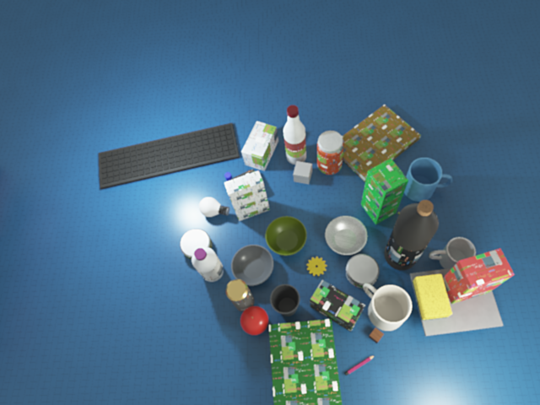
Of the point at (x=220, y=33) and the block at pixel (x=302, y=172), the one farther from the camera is the point at (x=220, y=33).
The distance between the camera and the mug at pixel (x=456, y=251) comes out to 1.18 m.
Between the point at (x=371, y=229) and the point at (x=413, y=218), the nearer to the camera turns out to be the point at (x=413, y=218).
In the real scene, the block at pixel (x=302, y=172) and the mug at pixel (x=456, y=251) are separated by 0.47 m, point to point.
